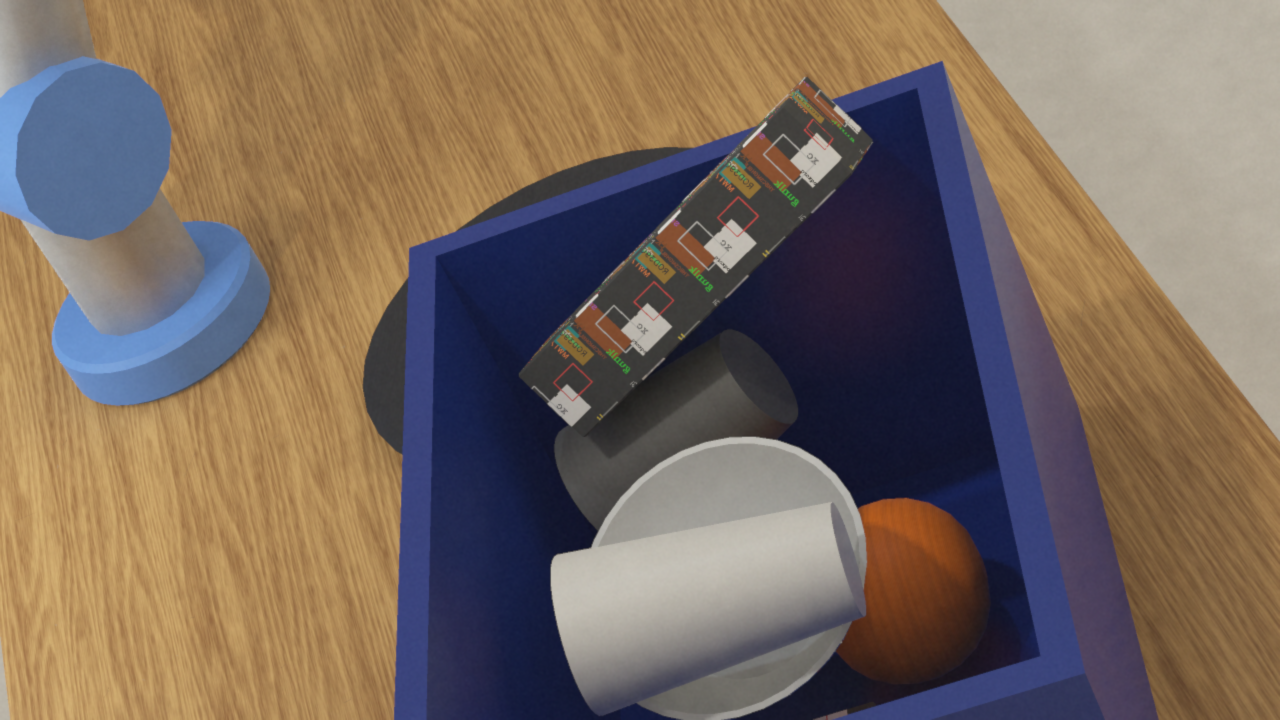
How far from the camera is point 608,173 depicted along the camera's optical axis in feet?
5.450

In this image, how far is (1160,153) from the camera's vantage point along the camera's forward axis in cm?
281.0

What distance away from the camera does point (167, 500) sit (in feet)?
5.290

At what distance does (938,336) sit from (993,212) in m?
0.100

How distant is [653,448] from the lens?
126.9cm

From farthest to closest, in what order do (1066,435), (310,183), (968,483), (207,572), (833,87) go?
(310,183), (833,87), (207,572), (968,483), (1066,435)

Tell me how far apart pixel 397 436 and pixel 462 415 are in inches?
12.17

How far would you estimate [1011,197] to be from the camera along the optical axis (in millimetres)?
1522

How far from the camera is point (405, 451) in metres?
1.189

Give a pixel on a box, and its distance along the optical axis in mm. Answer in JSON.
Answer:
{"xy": [697, 256], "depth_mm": 1215}

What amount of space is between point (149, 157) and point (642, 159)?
287 mm

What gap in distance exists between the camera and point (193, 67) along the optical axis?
1979 millimetres

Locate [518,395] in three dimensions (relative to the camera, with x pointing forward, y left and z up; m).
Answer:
(1.343, 0.058, -0.017)

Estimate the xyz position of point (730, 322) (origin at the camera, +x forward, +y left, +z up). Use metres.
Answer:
(1.320, -0.043, 0.018)

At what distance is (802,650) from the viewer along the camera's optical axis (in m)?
1.173

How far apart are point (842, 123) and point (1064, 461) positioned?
176mm

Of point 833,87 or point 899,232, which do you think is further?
point 833,87

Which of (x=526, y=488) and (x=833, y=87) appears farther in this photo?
(x=833, y=87)
